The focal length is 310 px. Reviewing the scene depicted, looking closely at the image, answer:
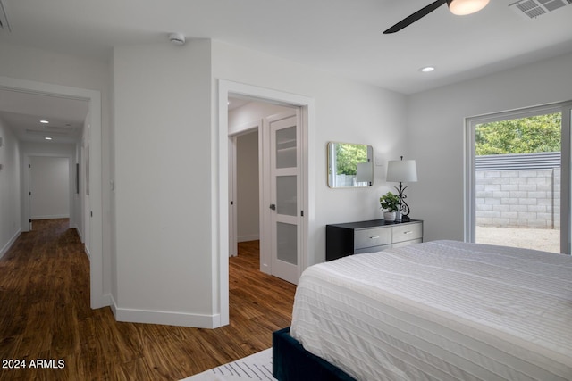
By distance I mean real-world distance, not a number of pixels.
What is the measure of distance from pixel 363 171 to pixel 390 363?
113 inches

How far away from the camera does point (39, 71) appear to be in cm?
283

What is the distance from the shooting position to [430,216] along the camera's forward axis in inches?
165

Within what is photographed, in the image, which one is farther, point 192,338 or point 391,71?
point 391,71

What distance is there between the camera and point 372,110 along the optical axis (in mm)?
4020

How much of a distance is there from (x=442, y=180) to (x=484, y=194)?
1.63 feet

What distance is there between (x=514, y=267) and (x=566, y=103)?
94.8 inches

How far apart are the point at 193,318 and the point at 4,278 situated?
3.17m

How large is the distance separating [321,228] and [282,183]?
804 millimetres

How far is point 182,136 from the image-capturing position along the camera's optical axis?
2.71 metres

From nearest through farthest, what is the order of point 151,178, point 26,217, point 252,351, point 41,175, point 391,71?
point 252,351, point 151,178, point 391,71, point 26,217, point 41,175

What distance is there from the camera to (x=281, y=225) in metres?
4.02

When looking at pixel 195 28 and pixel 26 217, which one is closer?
pixel 195 28

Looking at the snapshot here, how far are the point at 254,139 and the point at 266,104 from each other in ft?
9.14

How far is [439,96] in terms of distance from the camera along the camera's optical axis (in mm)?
4078

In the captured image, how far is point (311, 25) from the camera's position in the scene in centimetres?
247

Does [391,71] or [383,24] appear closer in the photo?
[383,24]

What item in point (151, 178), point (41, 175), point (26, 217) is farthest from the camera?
point (41, 175)

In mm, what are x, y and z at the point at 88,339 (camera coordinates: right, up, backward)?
(-1559, -1175, -2469)

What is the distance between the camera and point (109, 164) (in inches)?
119

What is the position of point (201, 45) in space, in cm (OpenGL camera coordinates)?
(-73, 125, -270)

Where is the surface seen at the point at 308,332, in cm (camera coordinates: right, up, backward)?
(12, -73, -161)

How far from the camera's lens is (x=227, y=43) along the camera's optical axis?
2.77 m
